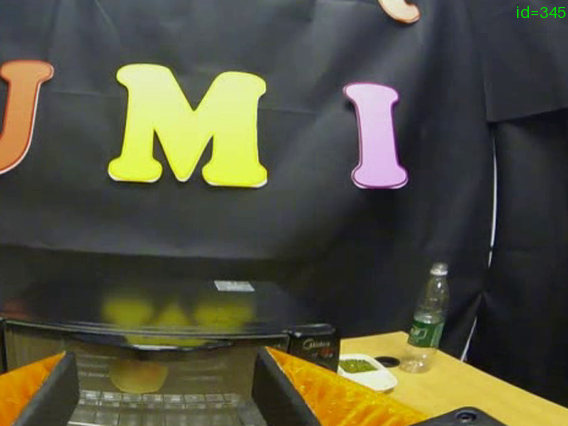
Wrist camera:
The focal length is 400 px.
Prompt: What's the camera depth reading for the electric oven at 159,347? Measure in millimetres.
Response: 297 mm

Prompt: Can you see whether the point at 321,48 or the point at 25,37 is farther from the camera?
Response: the point at 321,48

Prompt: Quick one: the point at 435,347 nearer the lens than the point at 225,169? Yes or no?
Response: yes

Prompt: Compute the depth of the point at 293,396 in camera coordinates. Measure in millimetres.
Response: 114 mm

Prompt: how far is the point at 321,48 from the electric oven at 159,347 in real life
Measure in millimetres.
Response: 861 mm

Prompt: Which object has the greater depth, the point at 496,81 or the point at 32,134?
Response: the point at 496,81

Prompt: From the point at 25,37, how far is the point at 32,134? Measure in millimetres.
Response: 265 mm

